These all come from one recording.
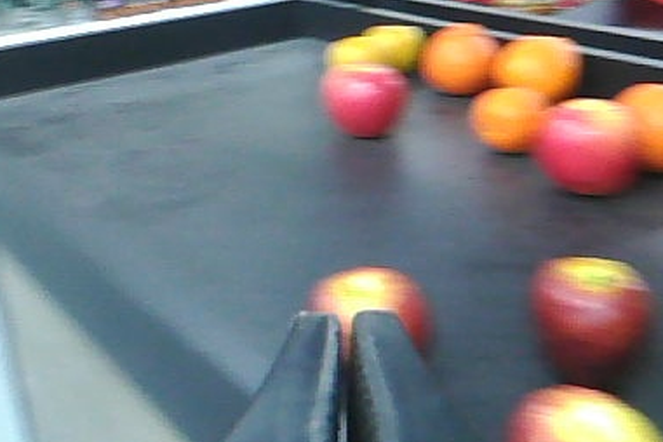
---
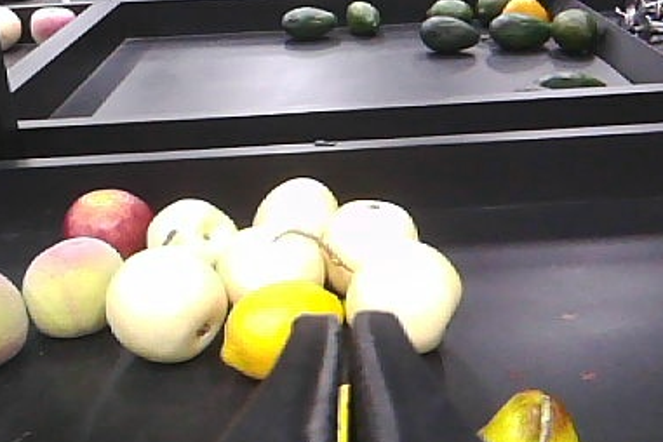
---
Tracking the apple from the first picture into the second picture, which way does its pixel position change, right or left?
Left

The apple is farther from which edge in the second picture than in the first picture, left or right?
Right

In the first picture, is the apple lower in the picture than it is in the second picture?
No

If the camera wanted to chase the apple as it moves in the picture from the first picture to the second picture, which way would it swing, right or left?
Left

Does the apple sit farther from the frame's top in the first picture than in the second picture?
No

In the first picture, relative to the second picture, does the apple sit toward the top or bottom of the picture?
Top

